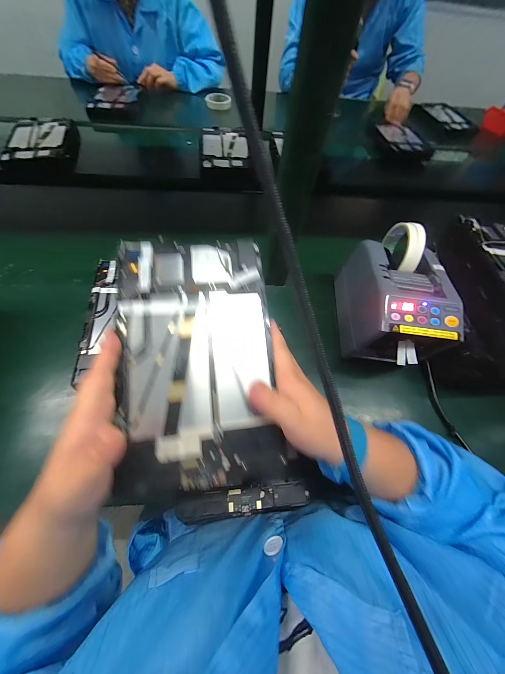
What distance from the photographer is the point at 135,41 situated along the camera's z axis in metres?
0.877

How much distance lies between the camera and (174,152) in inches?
43.46

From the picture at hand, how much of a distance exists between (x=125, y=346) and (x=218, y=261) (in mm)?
127

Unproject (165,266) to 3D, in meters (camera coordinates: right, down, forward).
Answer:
(-0.091, -0.074, 0.248)

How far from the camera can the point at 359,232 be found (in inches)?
43.86

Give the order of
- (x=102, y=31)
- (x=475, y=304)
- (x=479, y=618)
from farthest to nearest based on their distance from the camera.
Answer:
(x=102, y=31)
(x=475, y=304)
(x=479, y=618)

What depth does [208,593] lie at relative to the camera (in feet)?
0.604

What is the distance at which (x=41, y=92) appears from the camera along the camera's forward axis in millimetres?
1280

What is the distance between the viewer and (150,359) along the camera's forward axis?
22.4cm

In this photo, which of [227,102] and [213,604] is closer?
[213,604]

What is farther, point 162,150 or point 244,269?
point 162,150

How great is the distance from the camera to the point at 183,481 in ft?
0.650

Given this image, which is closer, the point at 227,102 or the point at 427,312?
the point at 427,312

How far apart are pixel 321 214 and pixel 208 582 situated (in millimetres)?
1385

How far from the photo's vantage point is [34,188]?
51.6 cm

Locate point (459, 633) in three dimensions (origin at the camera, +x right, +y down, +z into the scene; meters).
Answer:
(0.126, 0.181, 0.144)

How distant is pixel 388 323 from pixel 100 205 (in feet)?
2.484

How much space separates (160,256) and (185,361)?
11.5 centimetres

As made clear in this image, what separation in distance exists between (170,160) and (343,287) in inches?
46.03

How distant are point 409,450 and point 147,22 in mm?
1480

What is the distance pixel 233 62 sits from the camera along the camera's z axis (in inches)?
35.72

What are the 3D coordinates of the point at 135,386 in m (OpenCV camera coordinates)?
(-0.107, 0.045, 0.217)

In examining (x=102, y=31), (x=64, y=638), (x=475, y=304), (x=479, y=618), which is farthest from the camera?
(x=102, y=31)
